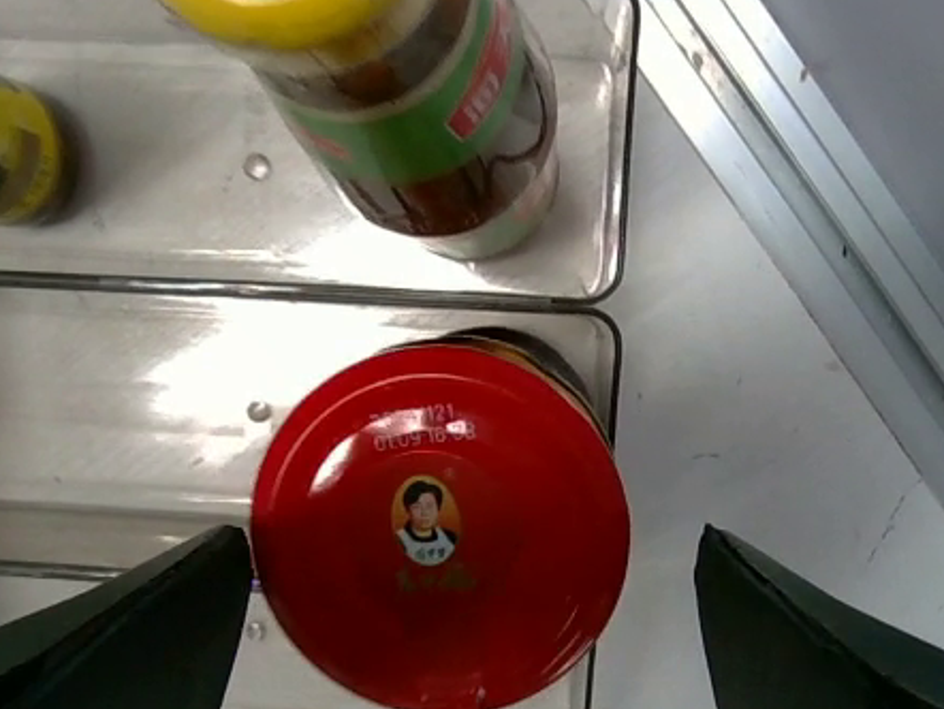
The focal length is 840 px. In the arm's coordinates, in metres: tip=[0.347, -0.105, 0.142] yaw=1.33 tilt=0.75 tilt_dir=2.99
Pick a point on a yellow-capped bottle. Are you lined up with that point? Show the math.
Yellow-capped bottle: at (357, 58)
Going straight down, the gripper lands at: (471, 547)
Offset right in the picture ≈ -0.008 m
Offset up in the picture ≈ 0.069 m
Picture right, in the arm's axes = (cos(yaw), sin(yaw)) = (cos(1.33), sin(1.33)) = (0.238, 0.971)
Picture up, in the arm's axes = (-sin(yaw), cos(yaw)) = (-0.971, 0.238)
Move = offset right * picture right + offset up * picture up = -0.008 * (0.238, 0.971) + 0.069 * (-0.971, 0.238) = (-0.069, 0.009) m
Target = tip + move = (0.347, -0.105) + (-0.069, 0.009) = (0.278, -0.096) m
Length of the move = sqrt((-0.069)^2 + 0.009^2) = 0.070 m
Lined up (within 0.02 m)? 0.070 >= 0.02, so no
